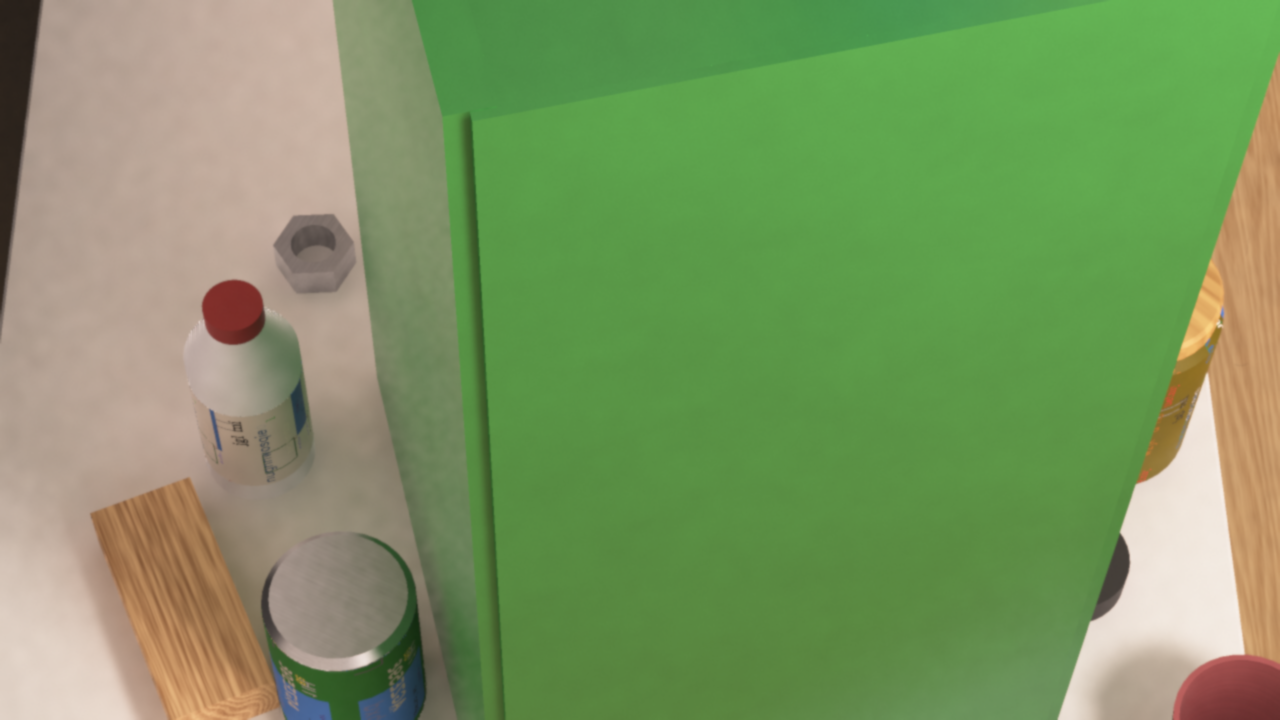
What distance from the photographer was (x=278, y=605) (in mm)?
1371

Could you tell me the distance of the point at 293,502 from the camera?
152.6cm

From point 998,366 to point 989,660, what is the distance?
269 millimetres

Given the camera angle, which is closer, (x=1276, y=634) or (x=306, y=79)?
(x=306, y=79)

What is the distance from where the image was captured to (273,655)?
1387mm

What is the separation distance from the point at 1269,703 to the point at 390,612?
427mm

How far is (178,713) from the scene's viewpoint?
1.428 metres

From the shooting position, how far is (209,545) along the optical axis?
147.7cm

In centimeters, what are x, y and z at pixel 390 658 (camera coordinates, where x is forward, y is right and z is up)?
(137.0, -11.8, -14.1)

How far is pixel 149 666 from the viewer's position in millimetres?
1442

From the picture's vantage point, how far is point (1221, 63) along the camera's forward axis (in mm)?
951

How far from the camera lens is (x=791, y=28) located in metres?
0.897

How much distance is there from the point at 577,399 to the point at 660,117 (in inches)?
6.40

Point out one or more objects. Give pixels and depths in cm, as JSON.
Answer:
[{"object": "nut", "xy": [309, 236], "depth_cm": 160.3}, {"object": "block", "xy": [184, 606], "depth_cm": 145.8}]

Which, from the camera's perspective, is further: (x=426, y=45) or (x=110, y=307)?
(x=110, y=307)

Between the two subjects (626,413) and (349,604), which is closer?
(626,413)

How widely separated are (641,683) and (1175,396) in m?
0.364

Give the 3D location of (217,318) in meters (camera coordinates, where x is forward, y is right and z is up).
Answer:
(1.414, -0.206, 0.020)
